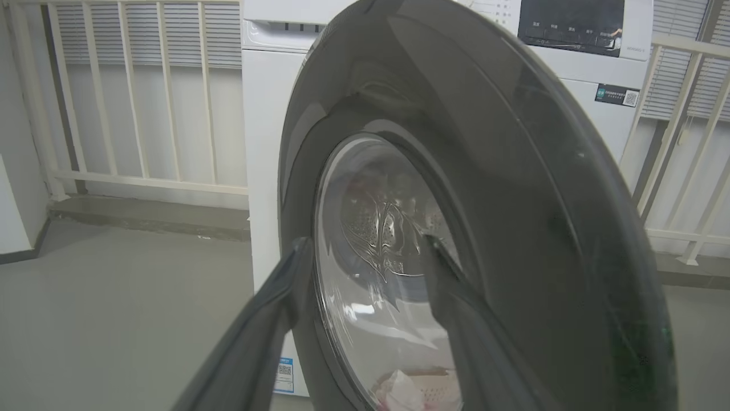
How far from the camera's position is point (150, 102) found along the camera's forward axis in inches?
45.37

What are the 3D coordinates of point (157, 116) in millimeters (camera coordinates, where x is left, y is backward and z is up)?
(911, -1175, 361)

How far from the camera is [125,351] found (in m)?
0.70

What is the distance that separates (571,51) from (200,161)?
136.3cm

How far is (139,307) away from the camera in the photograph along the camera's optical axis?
2.804 ft

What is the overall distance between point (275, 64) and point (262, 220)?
257mm

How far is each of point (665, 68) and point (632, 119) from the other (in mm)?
1132

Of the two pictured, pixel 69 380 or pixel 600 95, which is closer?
pixel 600 95

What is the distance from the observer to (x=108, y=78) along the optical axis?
43.33 inches

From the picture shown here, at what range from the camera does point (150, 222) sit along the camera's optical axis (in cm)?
126.9

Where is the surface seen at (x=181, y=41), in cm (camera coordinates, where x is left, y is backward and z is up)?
(71.7, -103.8, 61.0)

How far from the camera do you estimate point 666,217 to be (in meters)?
1.29

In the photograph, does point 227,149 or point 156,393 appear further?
point 227,149

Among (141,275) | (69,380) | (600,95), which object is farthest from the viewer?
(141,275)

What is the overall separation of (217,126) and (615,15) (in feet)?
4.21

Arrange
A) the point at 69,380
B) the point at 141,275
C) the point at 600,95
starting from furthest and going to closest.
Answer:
the point at 141,275, the point at 69,380, the point at 600,95

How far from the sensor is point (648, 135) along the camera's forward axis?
3.959 feet

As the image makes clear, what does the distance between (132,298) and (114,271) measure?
8.84 inches

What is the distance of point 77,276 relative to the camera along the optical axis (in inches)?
38.11

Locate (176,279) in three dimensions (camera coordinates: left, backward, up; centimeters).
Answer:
(70.3, -100.5, -30.1)

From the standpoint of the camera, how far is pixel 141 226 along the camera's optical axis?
1292 millimetres

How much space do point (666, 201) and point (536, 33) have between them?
58.97 inches
